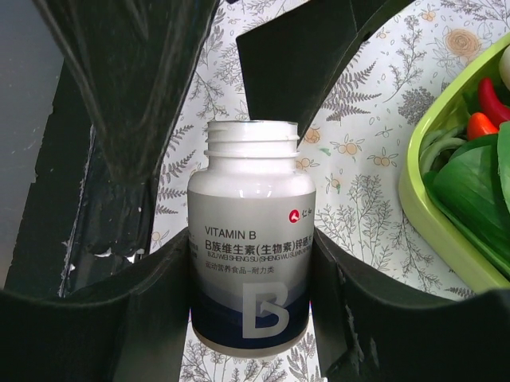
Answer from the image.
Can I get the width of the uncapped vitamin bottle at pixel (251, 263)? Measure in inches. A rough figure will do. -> 2 inches
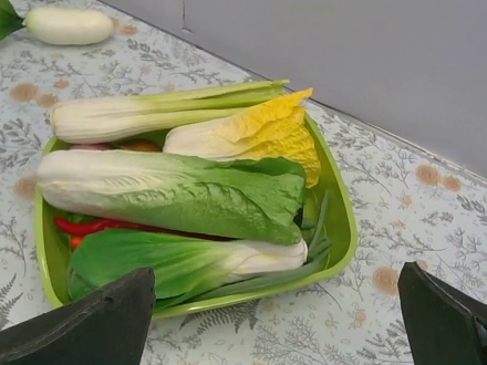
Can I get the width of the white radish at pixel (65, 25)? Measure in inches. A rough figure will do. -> 2 inches
